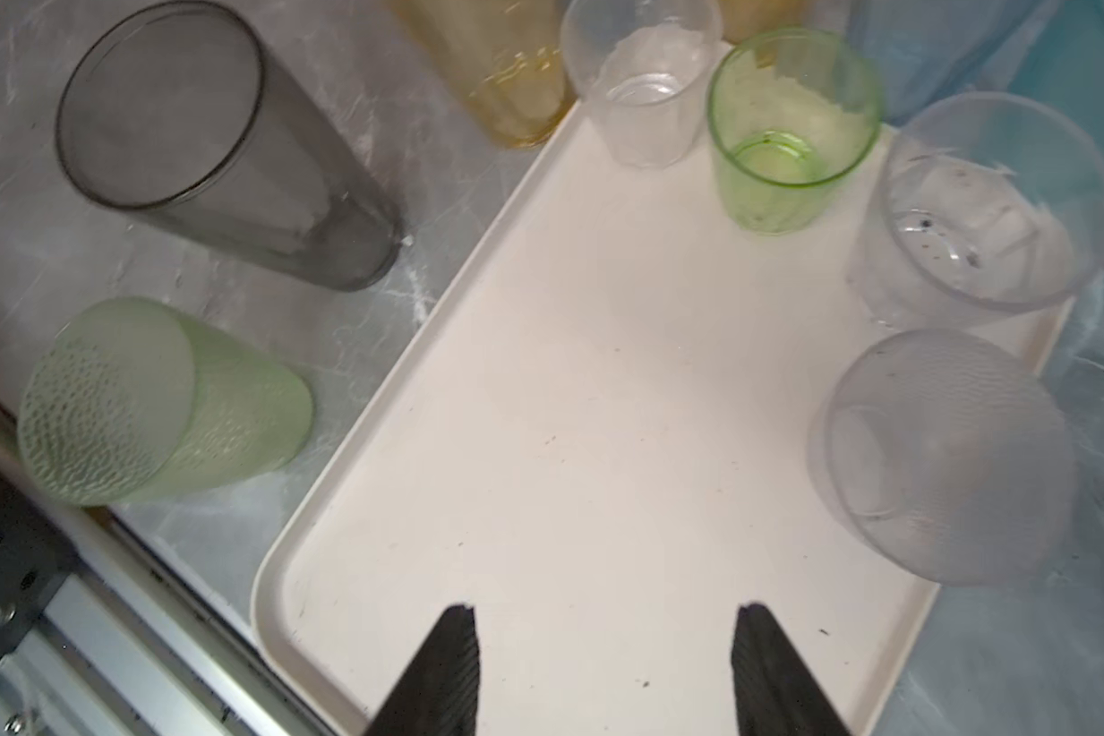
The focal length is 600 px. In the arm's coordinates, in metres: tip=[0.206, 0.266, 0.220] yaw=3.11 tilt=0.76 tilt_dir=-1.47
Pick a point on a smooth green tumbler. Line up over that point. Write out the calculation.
Smooth green tumbler: at (792, 146)
Spot straight below the gripper: (660, 531)
Offset right in the image: about 0.077 m
Offset up in the image: about 0.189 m
Image right, in the arm's axes = (cos(yaw), sin(yaw)) = (cos(3.11), sin(3.11)) = (-1.000, 0.032)
Image up, in the arm's axes = (-sin(yaw), cos(yaw)) = (-0.032, -1.000)
Move = offset right * image right + offset up * image up = 0.077 * (-1.000, 0.032) + 0.189 * (-0.032, -1.000) = (-0.083, -0.187) m
Target = tip + move = (0.206, 0.266) + (-0.083, -0.187) = (0.123, 0.079) m
Distance to move = sqrt((-0.083)^2 + (-0.187)^2) = 0.205 m
Lined up before moving (within 0.02 m)? 0.205 >= 0.02, so no
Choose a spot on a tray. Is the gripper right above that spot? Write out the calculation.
Tray: at (566, 474)
Spot straight below the gripper: (660, 531)
Offset right in the image: about -0.047 m
Offset up in the image: about 0.026 m
Image right, in the arm's axes = (cos(yaw), sin(yaw)) = (cos(3.11), sin(3.11)) = (-1.000, 0.032)
Image up, in the arm's axes = (-sin(yaw), cos(yaw)) = (-0.032, -1.000)
Move = offset right * image right + offset up * image up = -0.047 * (-1.000, 0.032) + 0.026 * (-0.032, -1.000) = (0.046, -0.028) m
Target = tip + move = (0.206, 0.266) + (0.046, -0.028) = (0.252, 0.238) m
Distance to move = sqrt(0.046^2 + (-0.028)^2) = 0.054 m
Lined up (within 0.02 m)? 0.054 >= 0.02, so no
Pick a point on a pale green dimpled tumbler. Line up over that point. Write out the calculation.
Pale green dimpled tumbler: at (154, 407)
Spot straight below the gripper: (660, 531)
Offset right in the image: about -0.196 m
Offset up in the image: about 0.048 m
Image right, in the arm's axes = (cos(yaw), sin(yaw)) = (cos(3.11), sin(3.11)) = (-1.000, 0.032)
Image up, in the arm's axes = (-sin(yaw), cos(yaw)) = (-0.032, -1.000)
Move = offset right * image right + offset up * image up = -0.196 * (-1.000, 0.032) + 0.048 * (-0.032, -1.000) = (0.194, -0.054) m
Target = tip + move = (0.206, 0.266) + (0.194, -0.054) = (0.400, 0.212) m
Distance to move = sqrt(0.194^2 + (-0.054)^2) = 0.201 m
Lined up before moving (within 0.02 m)? 0.201 >= 0.02, so no
